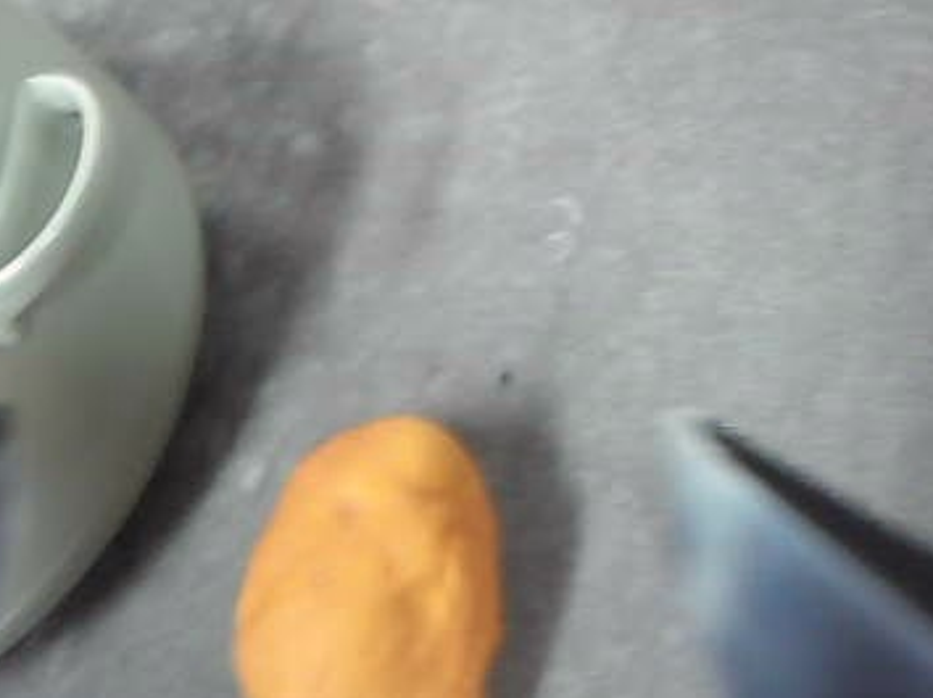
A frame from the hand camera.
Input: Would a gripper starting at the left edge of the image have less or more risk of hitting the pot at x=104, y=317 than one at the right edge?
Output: more
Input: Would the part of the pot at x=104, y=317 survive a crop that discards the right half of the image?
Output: yes
